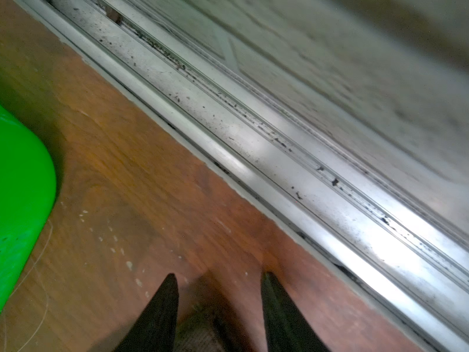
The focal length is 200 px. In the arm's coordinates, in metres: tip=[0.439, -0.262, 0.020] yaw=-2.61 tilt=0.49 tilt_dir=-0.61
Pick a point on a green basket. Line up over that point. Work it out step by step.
Green basket: pixel (1, 166)
Spot straight below the gripper: (228, 279)
Error right in the image ≈ -0.102 m
Error up in the image ≈ 0.053 m
Image right, in the arm's axes = (cos(yaw), sin(yaw)) = (cos(-2.61), sin(-2.61)) = (-0.862, -0.507)
Image up, in the arm's axes = (-sin(yaw), cos(yaw)) = (0.507, -0.862)
Move = error right * image right + error up * image up = -0.102 * (-0.862, -0.507) + 0.053 * (0.507, -0.862) = (0.115, 0.006) m
Goal = tip + move = (0.439, -0.262) + (0.115, 0.006) = (0.554, -0.256) m
Distance to move = sqrt(0.115^2 + 0.006^2) = 0.115 m
Lined up before moving (within 0.02 m)? 0.115 >= 0.02, so no
